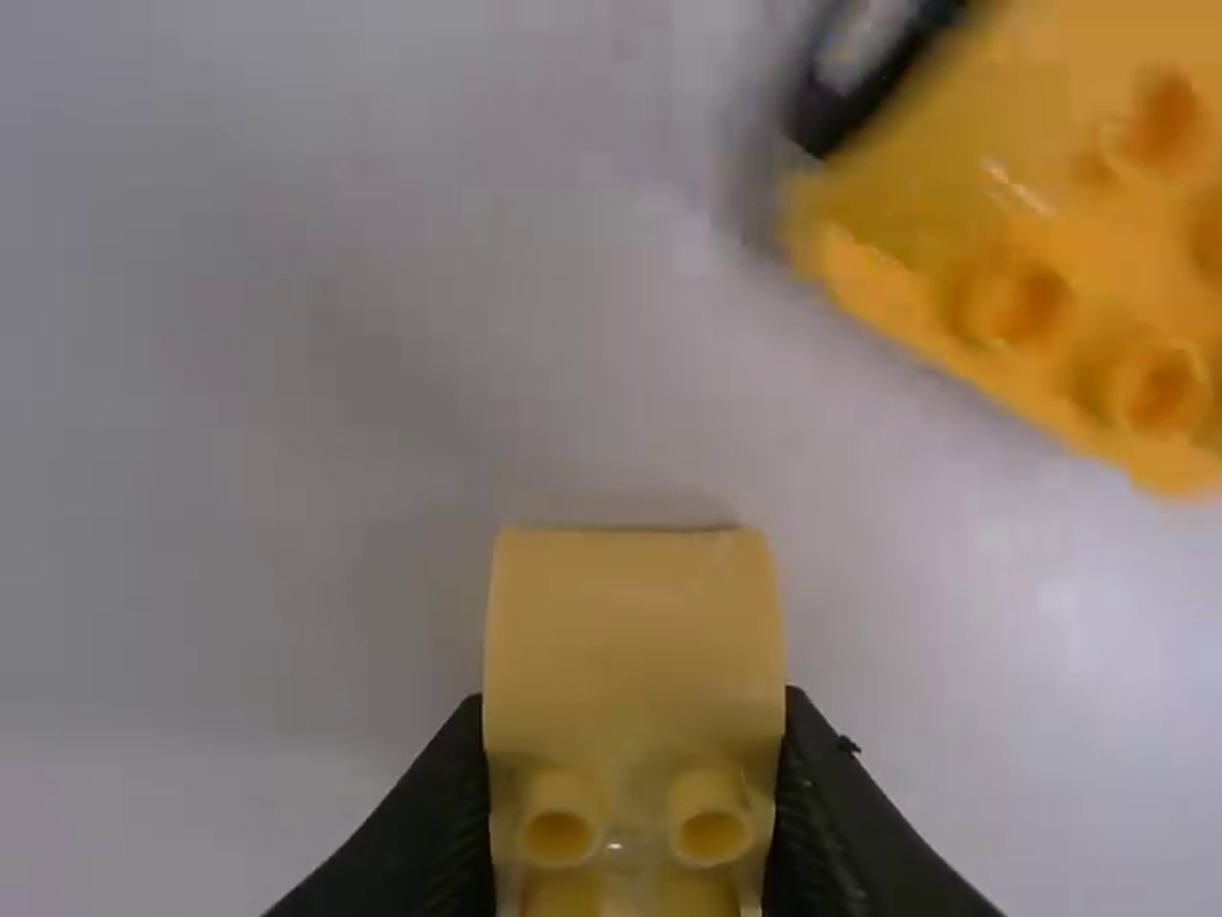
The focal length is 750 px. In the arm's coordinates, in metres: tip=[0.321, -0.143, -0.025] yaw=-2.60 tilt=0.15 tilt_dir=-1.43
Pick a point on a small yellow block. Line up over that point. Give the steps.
Small yellow block: pixel (631, 650)
Spot straight below the gripper: (631, 736)
Error right in the image ≈ -0.001 m
Error up in the image ≈ 0.022 m
Image right, in the arm's axes = (cos(yaw), sin(yaw)) = (cos(-2.60), sin(-2.60)) = (-0.857, -0.516)
Image up, in the arm's axes = (-sin(yaw), cos(yaw)) = (0.516, -0.857)
Move = error right × image right + error up × image up = -0.001 × (-0.857, -0.516) + 0.022 × (0.516, -0.857) = (0.012, -0.018) m
Target = tip + move = (0.321, -0.143) + (0.012, -0.018) = (0.333, -0.161) m
Length of the move = √(0.012² + (-0.018)²) = 0.022 m
Lined up before the move (within 0.02 m)? 0.022 ≥ 0.02, so no
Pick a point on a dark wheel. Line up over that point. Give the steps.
Dark wheel: pixel (869, 69)
Spot straight below the gripper: (631, 736)
Error right in the image ≈ 0.020 m
Error up in the image ≈ 0.074 m
Image right, in the arm's axes = (cos(yaw), sin(yaw)) = (cos(-2.60), sin(-2.60)) = (-0.857, -0.516)
Image up, in the arm's axes = (-sin(yaw), cos(yaw)) = (0.516, -0.857)
Move = error right × image right + error up × image up = 0.020 × (-0.857, -0.516) + 0.074 × (0.516, -0.857) = (0.021, -0.074) m
Target = tip + move = (0.321, -0.143) + (0.021, -0.074) = (0.342, -0.217) m
Length of the move = √(0.021² + (-0.074)²) = 0.077 m
Lined up before the move (within 0.02 m)? 0.077 ≥ 0.02, so no
